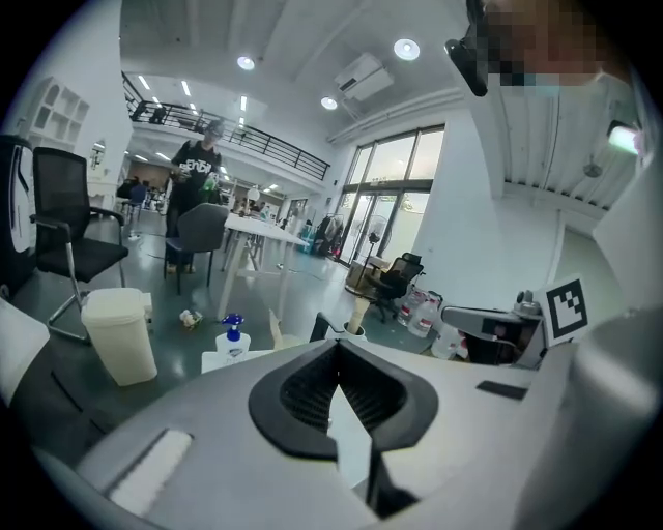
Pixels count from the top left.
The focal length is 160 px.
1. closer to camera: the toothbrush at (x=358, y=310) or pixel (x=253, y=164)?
The toothbrush at (x=358, y=310)
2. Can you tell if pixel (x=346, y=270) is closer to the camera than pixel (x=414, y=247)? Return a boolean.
False
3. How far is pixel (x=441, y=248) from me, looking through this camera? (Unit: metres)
2.34 metres
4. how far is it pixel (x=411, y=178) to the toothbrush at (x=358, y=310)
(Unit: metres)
3.92 metres
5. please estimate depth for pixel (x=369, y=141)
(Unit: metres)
4.45 metres
